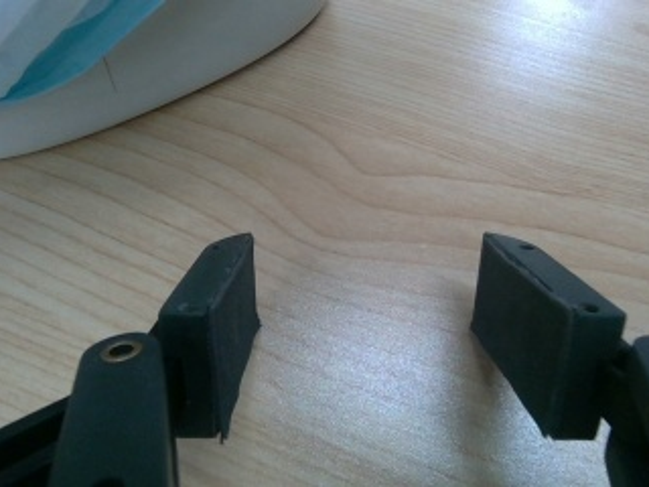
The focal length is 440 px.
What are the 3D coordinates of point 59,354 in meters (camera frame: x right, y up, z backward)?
(-0.064, -0.027, -0.106)

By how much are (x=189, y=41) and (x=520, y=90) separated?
0.110m

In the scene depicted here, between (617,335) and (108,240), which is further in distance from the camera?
(108,240)

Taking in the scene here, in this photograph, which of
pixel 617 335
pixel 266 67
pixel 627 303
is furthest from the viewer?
pixel 266 67

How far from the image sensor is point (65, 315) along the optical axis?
111mm

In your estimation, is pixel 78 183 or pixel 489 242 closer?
pixel 489 242

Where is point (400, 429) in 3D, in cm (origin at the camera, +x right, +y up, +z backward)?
(1.7, -4.1, -9.7)

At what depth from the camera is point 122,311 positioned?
0.367ft

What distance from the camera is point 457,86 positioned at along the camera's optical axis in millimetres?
151

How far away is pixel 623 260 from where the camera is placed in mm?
117

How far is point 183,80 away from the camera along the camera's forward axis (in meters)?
0.142

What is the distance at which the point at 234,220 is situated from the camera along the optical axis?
0.410ft

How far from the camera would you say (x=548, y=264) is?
0.258 ft

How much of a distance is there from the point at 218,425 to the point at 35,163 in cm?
11.2

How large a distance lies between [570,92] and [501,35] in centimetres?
3.6

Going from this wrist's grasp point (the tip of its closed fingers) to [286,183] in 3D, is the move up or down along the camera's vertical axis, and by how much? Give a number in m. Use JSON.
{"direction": "up", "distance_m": 0.024}

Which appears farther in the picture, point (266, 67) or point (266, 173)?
point (266, 67)

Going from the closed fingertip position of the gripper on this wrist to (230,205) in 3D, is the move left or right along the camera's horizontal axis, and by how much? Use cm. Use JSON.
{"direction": "left", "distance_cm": 3.7}

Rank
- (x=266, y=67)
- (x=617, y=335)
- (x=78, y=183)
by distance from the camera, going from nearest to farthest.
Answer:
1. (x=617, y=335)
2. (x=78, y=183)
3. (x=266, y=67)

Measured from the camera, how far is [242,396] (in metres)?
0.101

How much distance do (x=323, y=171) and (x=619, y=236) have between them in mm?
85

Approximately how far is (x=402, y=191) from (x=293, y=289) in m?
0.044

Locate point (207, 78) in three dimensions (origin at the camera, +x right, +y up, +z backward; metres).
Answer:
(-0.039, 0.055, -0.147)

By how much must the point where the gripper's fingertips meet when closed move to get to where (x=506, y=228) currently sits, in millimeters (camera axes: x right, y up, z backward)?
(41, 11, -10)

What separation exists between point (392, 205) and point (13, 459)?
0.326 feet

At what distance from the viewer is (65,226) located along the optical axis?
12.5 cm

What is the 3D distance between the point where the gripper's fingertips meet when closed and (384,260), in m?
0.009
